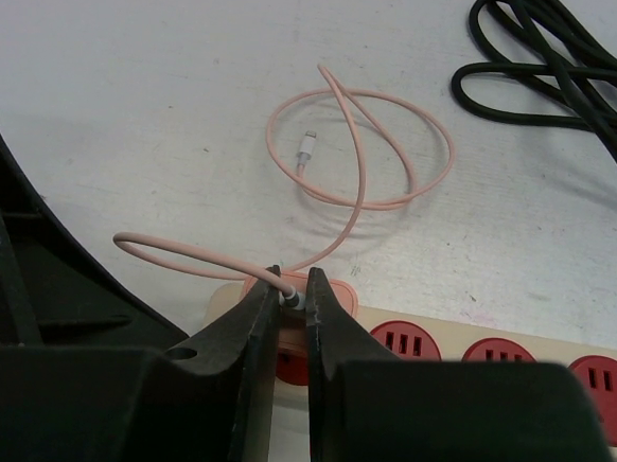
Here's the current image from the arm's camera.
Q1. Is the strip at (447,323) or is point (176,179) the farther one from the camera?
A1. Point (176,179)

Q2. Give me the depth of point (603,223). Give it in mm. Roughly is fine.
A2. 240 millimeters

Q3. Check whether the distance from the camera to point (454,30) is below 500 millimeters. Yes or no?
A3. Yes

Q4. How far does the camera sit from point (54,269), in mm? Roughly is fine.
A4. 133 millimeters

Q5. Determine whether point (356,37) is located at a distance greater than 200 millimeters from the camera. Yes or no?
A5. Yes

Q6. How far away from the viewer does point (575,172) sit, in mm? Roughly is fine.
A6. 255 millimeters

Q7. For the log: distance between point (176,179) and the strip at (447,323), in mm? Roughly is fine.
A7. 175 millimeters

